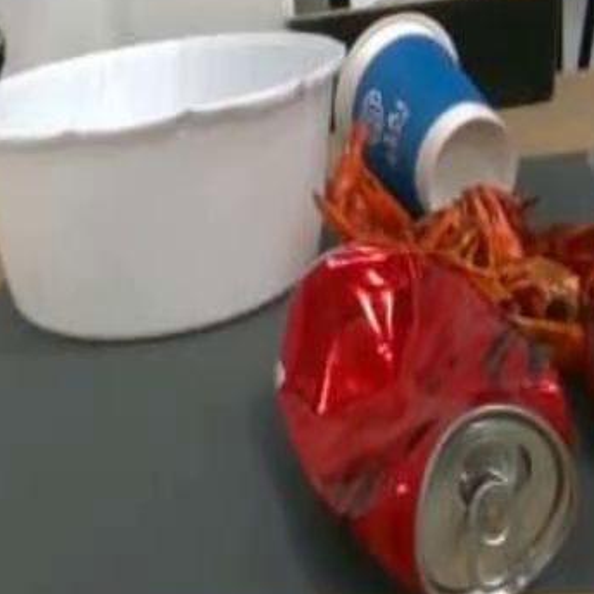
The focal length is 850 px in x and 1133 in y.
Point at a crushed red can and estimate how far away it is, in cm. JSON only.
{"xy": [467, 487], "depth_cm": 23.9}
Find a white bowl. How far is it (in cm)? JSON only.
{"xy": [151, 173], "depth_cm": 39.6}
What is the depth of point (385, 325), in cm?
31.2
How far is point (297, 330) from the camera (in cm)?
33.2
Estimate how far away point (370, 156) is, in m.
0.540
